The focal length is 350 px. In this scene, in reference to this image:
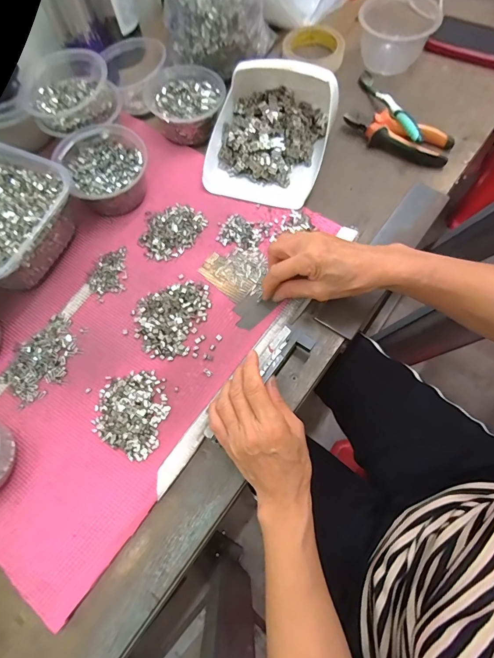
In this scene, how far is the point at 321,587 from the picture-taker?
1.016ft

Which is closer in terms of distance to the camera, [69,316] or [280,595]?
[280,595]

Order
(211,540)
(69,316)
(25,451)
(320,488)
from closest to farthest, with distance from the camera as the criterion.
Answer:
(25,451), (69,316), (320,488), (211,540)

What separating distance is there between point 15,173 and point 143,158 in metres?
0.16

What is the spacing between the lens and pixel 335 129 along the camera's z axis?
1.767 feet

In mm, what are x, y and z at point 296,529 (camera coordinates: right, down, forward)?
(45, 185, 315)

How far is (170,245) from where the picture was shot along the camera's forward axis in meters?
0.46

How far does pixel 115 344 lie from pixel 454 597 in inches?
15.43

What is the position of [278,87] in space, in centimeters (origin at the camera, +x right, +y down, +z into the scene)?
(4.4, -33.7, 50.7)

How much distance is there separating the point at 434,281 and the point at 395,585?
32.6 cm

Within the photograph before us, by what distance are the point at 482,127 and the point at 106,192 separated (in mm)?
533

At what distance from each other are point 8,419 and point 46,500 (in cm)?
10.1

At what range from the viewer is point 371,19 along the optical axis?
1.896ft

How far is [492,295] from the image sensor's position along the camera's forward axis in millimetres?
339

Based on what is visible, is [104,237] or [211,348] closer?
[211,348]

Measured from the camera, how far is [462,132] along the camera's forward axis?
519mm

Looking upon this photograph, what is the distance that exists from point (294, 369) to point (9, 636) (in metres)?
0.38

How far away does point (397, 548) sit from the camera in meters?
0.39

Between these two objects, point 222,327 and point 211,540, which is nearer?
point 222,327

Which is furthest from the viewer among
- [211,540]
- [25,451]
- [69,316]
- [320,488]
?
[211,540]

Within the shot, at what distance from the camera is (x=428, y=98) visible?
549 millimetres

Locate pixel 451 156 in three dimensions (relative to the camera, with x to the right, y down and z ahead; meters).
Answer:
(0.287, -0.241, 0.508)

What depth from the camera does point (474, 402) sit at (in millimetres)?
1062
